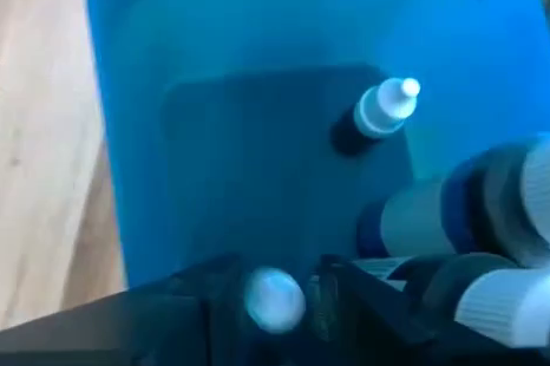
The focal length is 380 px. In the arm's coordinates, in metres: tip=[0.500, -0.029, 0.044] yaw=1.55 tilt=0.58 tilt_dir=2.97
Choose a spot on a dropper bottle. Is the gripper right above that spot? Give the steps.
Dropper bottle: pixel (275, 299)
Where the gripper would land: (264, 272)
Error right in the image ≈ 0.000 m
Error up in the image ≈ -0.009 m
Image right, in the arm's axes = (cos(yaw), sin(yaw)) = (cos(1.55), sin(1.55)) = (0.021, 1.000)
Image up, in the arm's axes = (-sin(yaw), cos(yaw)) = (-1.000, 0.021)
Move = error right × image right + error up × image up = 0.000 × (0.021, 1.000) + (-0.009) × (-1.000, 0.021) = (0.009, 0.000) m
Goal = tip + move = (0.500, -0.029) + (0.009, 0.000) = (0.509, -0.029) m
Distance to move = √(0.009² + 0.000²) = 0.009 m
Lined up (within 0.02 m)? 0.009 < 0.02, so yes
